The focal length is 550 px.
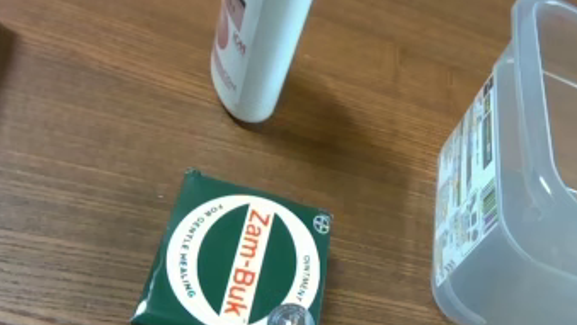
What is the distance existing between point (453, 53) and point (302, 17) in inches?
6.81

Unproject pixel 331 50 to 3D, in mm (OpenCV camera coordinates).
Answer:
(26, -66, 335)

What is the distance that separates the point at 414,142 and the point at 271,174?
0.293 feet

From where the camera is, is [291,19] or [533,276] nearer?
[533,276]

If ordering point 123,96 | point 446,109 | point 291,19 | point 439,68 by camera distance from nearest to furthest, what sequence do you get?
point 291,19
point 123,96
point 446,109
point 439,68

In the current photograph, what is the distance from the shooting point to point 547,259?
0.573ft

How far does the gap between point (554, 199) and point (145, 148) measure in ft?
0.562

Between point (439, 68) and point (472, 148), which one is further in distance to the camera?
point (439, 68)

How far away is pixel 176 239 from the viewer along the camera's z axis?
0.201 m

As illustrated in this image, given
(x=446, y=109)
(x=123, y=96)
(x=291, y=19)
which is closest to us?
(x=291, y=19)

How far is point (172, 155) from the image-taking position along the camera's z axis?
0.256 meters

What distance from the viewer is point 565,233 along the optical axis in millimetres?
165

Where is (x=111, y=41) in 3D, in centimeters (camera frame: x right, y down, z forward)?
(-8.4, -5.8, 29.0)

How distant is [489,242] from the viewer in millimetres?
188

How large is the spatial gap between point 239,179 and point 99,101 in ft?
0.232

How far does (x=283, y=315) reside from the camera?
19.3 cm

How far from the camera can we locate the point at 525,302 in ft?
0.670

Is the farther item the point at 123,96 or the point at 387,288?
the point at 123,96

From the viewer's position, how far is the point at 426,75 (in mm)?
346

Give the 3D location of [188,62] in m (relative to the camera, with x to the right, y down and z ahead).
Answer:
(-0.049, -0.050, 0.296)

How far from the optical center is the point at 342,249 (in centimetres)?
24.7

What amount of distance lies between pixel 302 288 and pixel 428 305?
73mm

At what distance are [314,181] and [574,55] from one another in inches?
5.20
